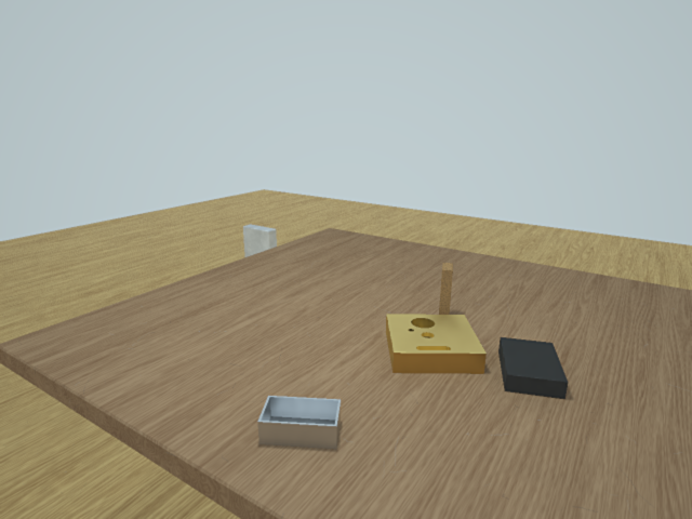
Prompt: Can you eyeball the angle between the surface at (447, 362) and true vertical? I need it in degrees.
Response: 0

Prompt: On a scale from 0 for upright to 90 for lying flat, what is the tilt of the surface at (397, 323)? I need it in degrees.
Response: 90

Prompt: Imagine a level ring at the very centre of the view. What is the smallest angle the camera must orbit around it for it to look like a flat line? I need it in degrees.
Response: 18

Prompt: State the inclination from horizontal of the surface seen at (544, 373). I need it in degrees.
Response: 2

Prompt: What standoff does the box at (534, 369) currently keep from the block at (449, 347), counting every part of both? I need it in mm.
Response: 21

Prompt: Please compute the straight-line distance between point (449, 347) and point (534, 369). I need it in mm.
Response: 98

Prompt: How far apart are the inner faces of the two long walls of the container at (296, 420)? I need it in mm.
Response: 37

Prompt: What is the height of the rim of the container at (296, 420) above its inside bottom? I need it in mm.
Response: 23

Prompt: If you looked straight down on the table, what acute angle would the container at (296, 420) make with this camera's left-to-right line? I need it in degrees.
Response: 5

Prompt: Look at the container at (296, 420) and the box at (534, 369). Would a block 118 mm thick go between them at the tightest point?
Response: yes

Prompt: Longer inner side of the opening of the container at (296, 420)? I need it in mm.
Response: 70

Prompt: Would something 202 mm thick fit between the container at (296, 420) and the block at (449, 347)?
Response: no

